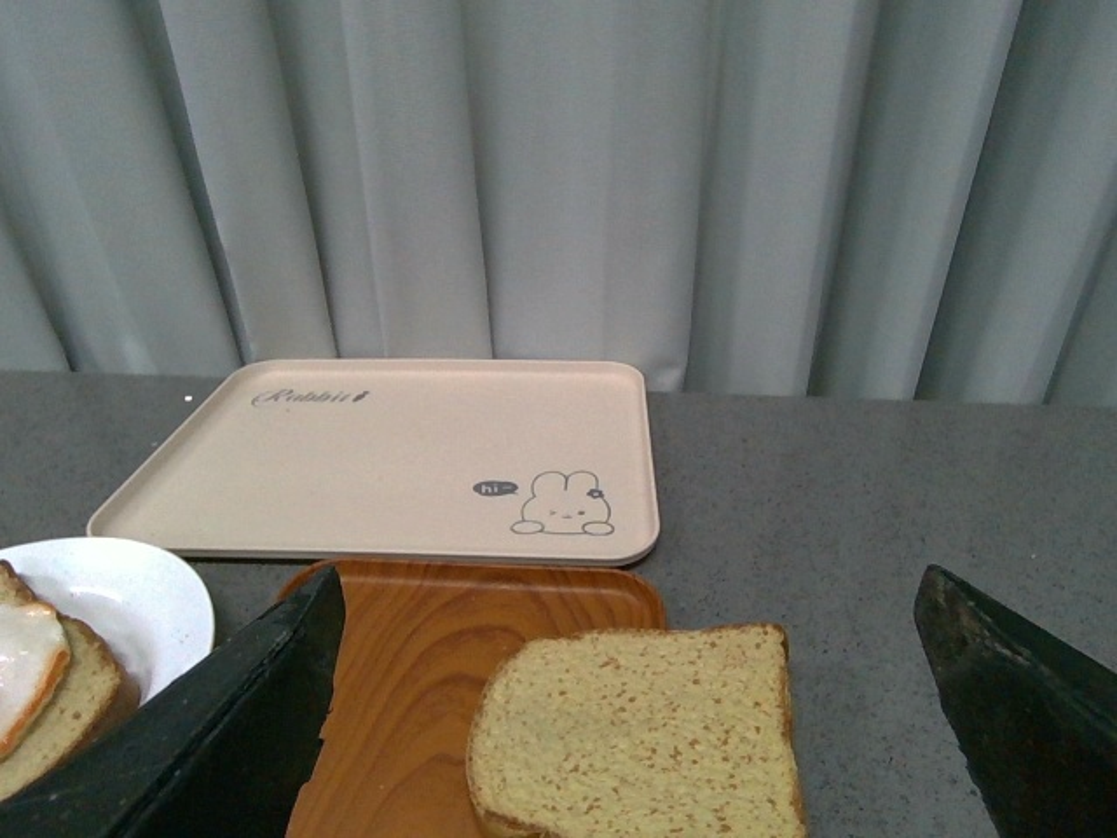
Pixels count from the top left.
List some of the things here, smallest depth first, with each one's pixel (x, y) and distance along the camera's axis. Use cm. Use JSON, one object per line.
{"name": "bread slice", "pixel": [629, 734], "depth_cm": 29.6}
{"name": "bread slice", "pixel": [93, 695], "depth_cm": 32.2}
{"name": "fried egg", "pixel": [34, 646], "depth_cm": 33.5}
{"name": "white plate", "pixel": [152, 610], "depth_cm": 37.6}
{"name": "brown wooden tray", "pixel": [421, 643], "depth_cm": 37.9}
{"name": "light pink tray", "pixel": [454, 460], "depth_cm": 52.9}

